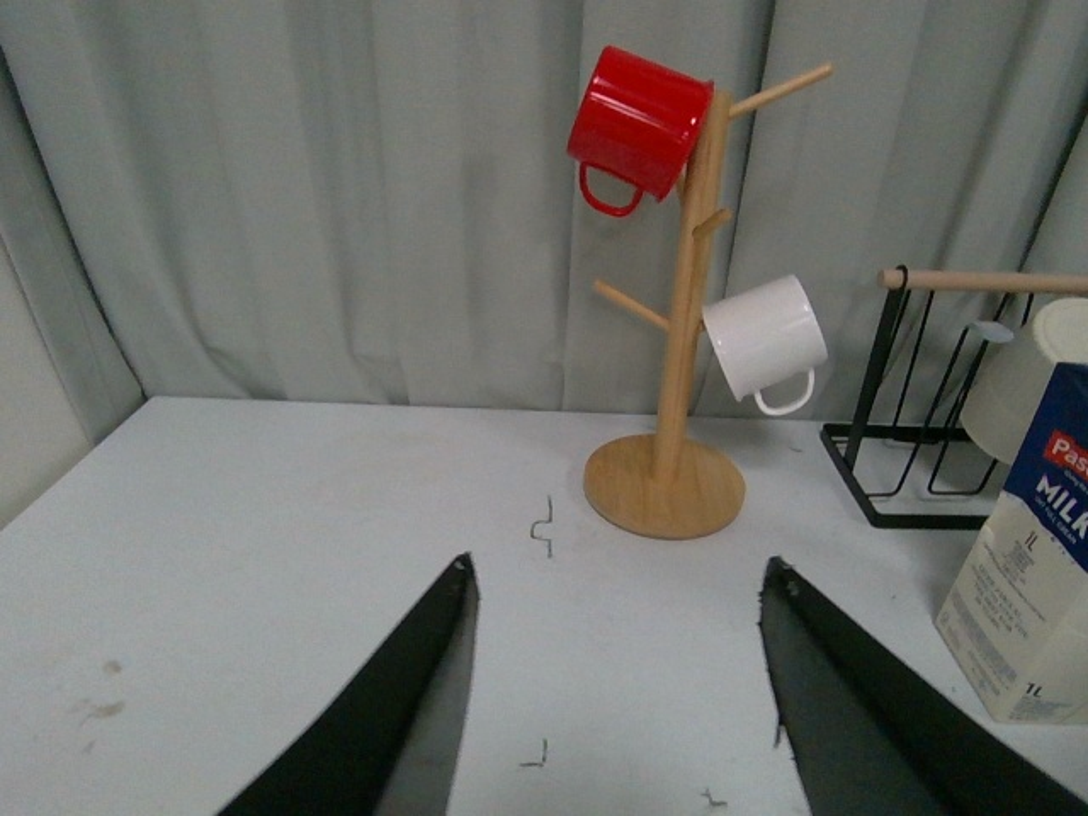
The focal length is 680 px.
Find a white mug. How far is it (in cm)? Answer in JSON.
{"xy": [765, 342], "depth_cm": 43.8}
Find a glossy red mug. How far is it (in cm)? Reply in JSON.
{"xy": [638, 123], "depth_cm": 37.1}
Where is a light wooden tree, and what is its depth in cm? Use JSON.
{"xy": [672, 366], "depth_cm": 47.3}
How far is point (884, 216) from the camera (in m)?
0.52
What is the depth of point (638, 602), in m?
0.44
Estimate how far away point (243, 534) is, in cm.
49.0
